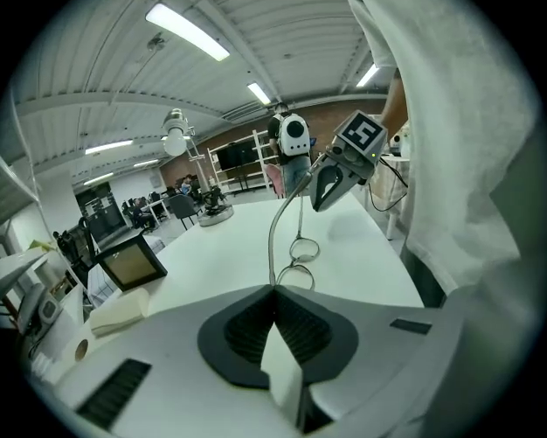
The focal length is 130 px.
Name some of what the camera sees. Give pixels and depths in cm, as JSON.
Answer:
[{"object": "lenses", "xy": [299, 257], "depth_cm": 22.4}]

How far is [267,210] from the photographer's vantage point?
0.47 metres

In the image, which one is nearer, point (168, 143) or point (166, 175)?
point (168, 143)

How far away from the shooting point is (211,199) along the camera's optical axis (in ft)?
1.54

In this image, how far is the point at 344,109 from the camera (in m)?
3.22

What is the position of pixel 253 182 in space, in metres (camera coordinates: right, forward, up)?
(-0.685, 4.453, 1.284)

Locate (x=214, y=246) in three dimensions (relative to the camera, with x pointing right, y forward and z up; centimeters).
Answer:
(-15.2, 31.8, -7.0)

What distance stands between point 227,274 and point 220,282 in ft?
0.06

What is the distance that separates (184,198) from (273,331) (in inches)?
90.76

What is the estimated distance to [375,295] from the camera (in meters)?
0.13

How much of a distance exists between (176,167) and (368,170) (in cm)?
625.6

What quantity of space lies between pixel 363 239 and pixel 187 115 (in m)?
4.38

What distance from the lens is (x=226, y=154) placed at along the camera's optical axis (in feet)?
13.54

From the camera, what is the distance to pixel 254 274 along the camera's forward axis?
211mm

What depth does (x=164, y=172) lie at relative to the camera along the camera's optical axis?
460.5 centimetres

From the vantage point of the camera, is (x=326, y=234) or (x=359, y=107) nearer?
(x=326, y=234)

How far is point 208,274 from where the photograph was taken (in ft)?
0.75
